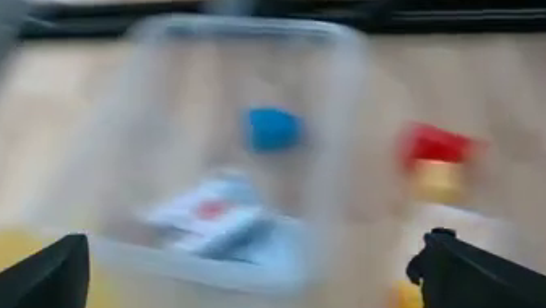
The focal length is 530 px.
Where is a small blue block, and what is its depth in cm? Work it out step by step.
Location: (271, 127)
Edges: (245, 130), (303, 130)
Span in the image = 303 − 245 = 58 px
True span ≈ 6.1 cm
Depth = focal length × true span ÷ span in the image = 530 × 6.1 ÷ 58 = 55.7 cm
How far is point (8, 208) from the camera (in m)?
0.54
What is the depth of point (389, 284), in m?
0.43
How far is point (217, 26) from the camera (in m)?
0.69
